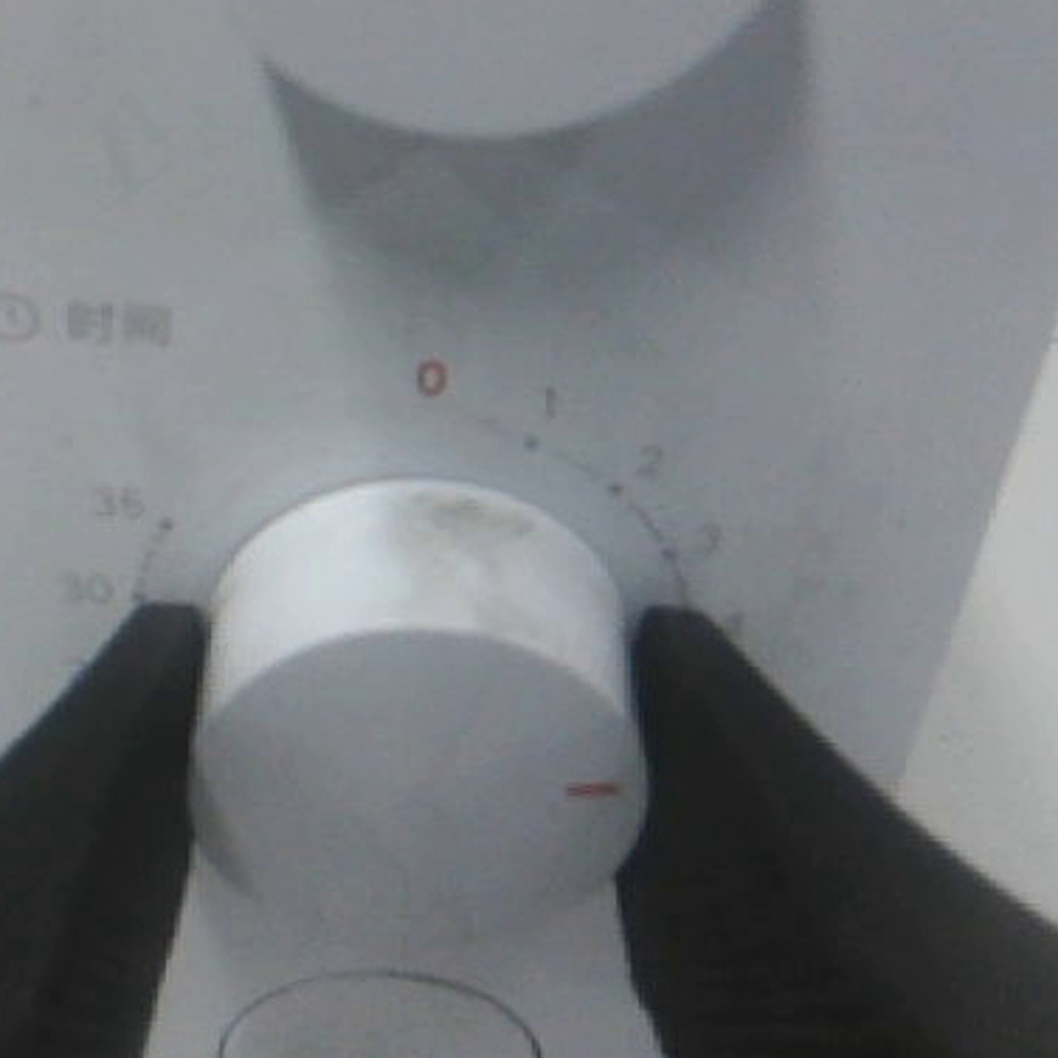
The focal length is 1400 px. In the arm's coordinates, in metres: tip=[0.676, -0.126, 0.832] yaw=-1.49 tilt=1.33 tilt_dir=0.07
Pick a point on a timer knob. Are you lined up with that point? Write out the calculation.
Timer knob: pixel (406, 749)
Going straight down, the gripper lands at: (412, 705)
Error right in the picture ≈ -0.002 m
Error up in the picture ≈ -0.013 m
Picture right, in the arm's axes = (cos(yaw), sin(yaw)) = (cos(-1.49), sin(-1.49)) = (0.081, -0.997)
Picture up, in the arm's axes = (-sin(yaw), cos(yaw)) = (0.997, 0.081)
Move = error right · picture right + error up · picture up = -0.002 · (0.081, -0.997) + (-0.013) · (0.997, 0.081) = (-0.013, 0.001) m
Goal = tip + move = (0.676, -0.126) + (-0.013, 0.001) = (0.663, -0.125) m
Distance to move = √((-0.013)² + 0.001²) = 0.013 m
Lined up (within 0.02 m)? 0.013 < 0.02, so yes
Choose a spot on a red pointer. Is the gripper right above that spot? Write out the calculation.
Red pointer: pixel (586, 789)
Going straight down, the gripper lands at: (412, 705)
Error right in the picture ≈ 0.012 m
Error up in the picture ≈ -0.014 m
Picture right, in the arm's axes = (cos(yaw), sin(yaw)) = (cos(-1.49), sin(-1.49)) = (0.081, -0.997)
Picture up, in the arm's axes = (-sin(yaw), cos(yaw)) = (0.997, 0.081)
Move = error right · picture right + error up · picture up = 0.012 · (0.081, -0.997) + (-0.014) · (0.997, 0.081) = (-0.013, -0.013) m
Goal = tip + move = (0.676, -0.126) + (-0.013, -0.013) = (0.663, -0.139) m
Distance to move = √((-0.013)² + (-0.013)²) = 0.018 m
Lined up (within 0.02 m)? 0.018 < 0.02, so yes
